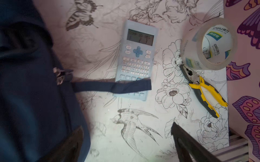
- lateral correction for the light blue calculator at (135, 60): Right.
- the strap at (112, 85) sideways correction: Left 32 mm.
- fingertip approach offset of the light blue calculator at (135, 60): 138 mm.
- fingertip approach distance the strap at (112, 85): 117 mm.
